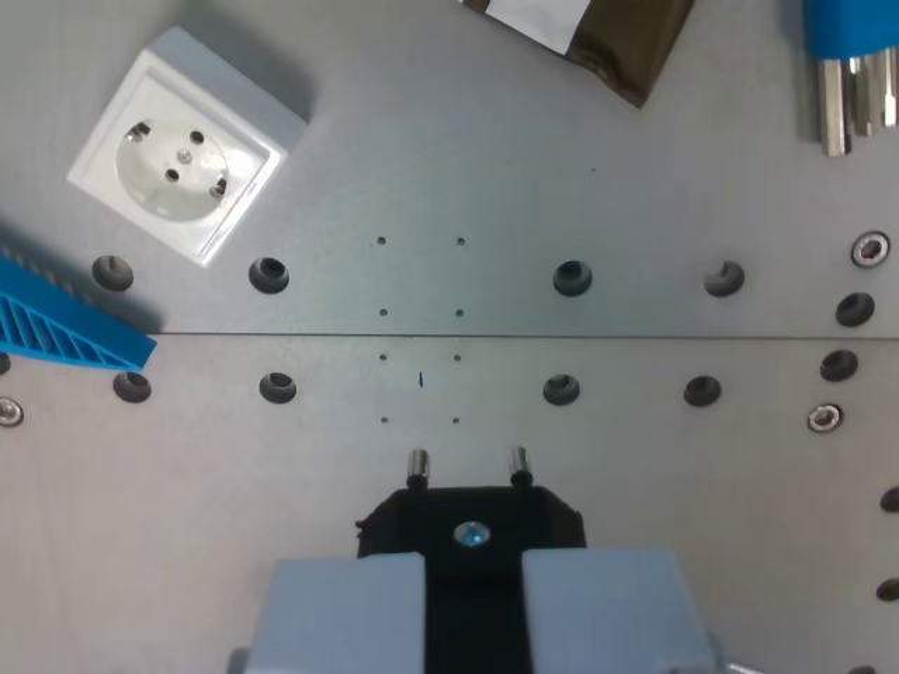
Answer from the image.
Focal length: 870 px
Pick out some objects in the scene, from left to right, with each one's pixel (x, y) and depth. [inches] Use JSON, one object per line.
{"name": "blue plastic part", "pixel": [40, 319], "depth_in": 14.5}
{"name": "white power socket", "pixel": [186, 143], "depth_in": 13.0}
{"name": "brown foil packet", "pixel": [627, 44], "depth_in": 12.9}

